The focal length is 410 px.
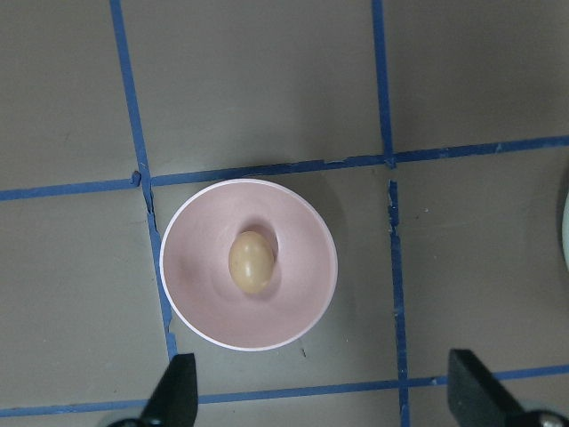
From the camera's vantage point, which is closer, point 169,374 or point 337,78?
point 169,374

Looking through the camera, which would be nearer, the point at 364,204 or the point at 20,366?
the point at 364,204

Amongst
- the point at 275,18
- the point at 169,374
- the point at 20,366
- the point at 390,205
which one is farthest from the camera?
the point at 20,366

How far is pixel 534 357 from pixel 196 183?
0.395 meters

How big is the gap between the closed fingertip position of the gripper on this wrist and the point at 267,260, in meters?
0.223

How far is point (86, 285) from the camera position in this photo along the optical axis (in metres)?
0.424

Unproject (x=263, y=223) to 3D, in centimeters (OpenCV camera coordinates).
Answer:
(-2.3, 0.8, 40.3)

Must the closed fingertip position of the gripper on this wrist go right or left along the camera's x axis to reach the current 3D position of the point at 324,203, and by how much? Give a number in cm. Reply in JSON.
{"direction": "right", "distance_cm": 2.5}

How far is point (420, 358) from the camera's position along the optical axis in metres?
0.434

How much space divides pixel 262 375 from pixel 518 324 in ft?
0.895

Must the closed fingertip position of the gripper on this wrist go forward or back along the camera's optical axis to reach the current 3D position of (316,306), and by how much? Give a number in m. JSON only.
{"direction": "forward", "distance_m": 0.201}

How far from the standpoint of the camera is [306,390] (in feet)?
1.448

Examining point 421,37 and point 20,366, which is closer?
point 421,37

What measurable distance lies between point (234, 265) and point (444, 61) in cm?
27.2

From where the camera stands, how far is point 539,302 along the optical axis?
422mm

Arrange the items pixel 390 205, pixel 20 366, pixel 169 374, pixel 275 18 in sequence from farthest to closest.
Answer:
pixel 20 366 > pixel 390 205 > pixel 275 18 > pixel 169 374

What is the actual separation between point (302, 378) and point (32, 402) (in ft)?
0.973

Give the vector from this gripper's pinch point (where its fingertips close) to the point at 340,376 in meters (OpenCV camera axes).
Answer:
(0.044, 0.115, 0.279)

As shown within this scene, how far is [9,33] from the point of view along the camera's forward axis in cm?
38.3

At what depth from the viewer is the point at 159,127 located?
1.302 feet

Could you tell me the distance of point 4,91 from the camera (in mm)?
392

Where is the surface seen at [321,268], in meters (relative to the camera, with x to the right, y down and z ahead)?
(0.031, 0.048, 0.371)

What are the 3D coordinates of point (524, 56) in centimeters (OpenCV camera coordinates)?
(22.0, -14.7, 38.2)

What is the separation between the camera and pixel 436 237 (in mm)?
412

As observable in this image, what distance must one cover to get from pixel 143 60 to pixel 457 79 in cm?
29.5

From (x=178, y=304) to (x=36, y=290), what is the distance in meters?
0.180

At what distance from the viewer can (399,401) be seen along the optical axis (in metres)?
0.443
